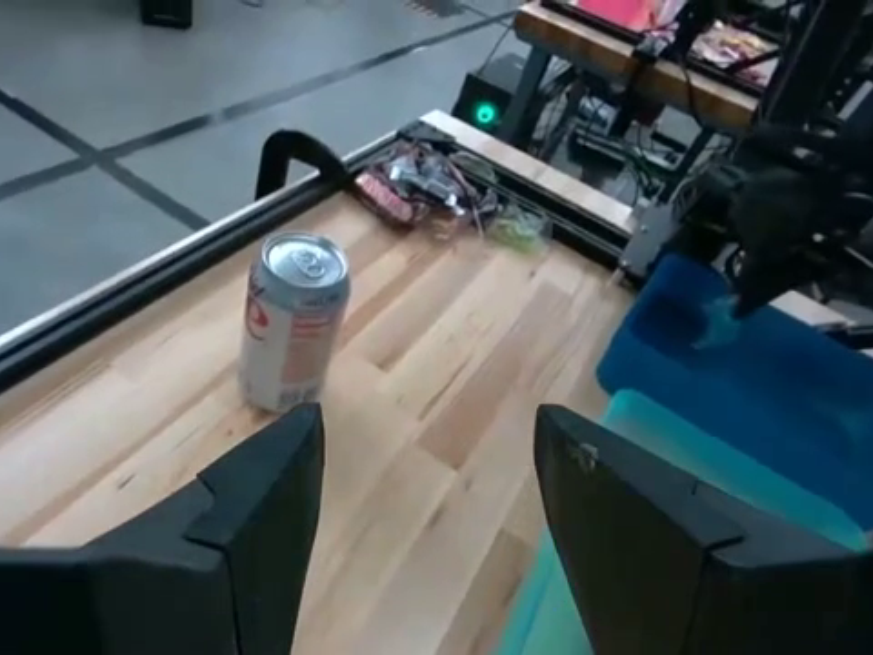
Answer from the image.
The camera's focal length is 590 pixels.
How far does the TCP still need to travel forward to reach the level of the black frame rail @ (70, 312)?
I'd say 0.316m.
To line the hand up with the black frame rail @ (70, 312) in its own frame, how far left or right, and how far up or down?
It's 0.242m left and 0.078m down in the gripper's frame.
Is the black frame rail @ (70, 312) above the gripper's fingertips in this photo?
Yes.
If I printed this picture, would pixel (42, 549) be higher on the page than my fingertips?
No.
